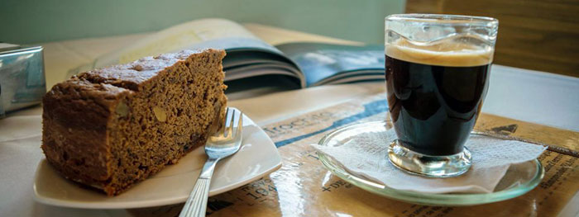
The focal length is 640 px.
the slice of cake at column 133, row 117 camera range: 40.2 centimetres
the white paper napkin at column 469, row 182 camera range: 38.4 centimetres
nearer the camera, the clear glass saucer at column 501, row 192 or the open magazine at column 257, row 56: the clear glass saucer
